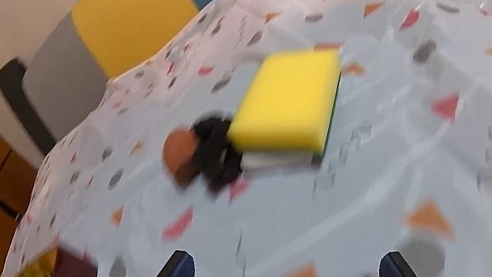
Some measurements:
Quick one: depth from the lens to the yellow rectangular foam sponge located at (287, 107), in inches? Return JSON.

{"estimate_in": 8}

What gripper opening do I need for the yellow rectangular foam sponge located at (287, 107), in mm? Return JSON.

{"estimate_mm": 72}

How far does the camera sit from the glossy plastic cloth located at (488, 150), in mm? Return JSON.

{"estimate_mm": 153}

